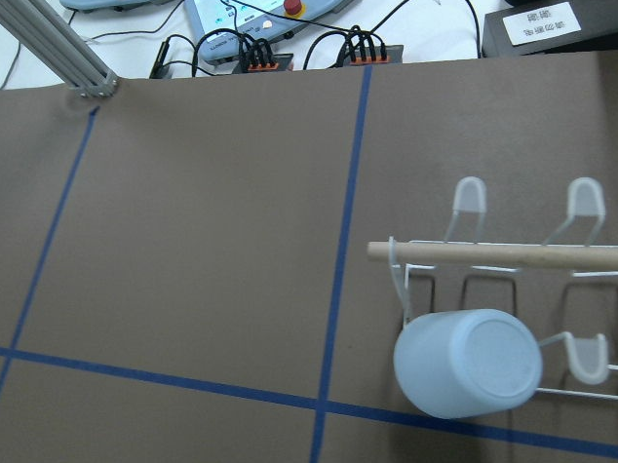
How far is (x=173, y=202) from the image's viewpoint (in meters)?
0.564

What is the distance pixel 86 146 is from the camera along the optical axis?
643mm

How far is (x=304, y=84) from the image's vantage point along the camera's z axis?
578 millimetres

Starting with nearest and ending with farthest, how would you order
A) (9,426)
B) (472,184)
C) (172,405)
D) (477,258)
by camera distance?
(477,258), (472,184), (172,405), (9,426)

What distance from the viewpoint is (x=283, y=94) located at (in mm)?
583

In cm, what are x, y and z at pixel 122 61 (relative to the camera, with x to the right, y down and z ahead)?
(-35.4, -32.2, 85.5)

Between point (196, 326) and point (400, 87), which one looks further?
point (400, 87)

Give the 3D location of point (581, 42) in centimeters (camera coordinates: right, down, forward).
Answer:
(32.8, -22.8, 53.9)

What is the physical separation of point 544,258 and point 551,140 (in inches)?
10.28

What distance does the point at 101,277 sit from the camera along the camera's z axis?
0.550 m

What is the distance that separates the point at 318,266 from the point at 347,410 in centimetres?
14.5

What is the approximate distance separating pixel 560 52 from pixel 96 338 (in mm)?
651

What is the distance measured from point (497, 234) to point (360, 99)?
9.02 inches

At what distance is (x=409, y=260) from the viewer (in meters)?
0.281

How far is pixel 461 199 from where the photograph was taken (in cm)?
30.2

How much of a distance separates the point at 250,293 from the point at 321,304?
0.081 m

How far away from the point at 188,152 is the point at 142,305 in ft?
0.666

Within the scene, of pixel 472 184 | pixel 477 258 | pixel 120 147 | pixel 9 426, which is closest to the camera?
pixel 477 258

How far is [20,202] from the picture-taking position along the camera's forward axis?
0.637 m

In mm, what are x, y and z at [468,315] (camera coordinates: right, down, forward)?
(97, 51, 274)

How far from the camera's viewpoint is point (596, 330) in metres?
0.388

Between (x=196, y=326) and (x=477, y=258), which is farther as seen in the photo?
(x=196, y=326)

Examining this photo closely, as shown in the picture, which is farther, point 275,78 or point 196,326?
point 275,78
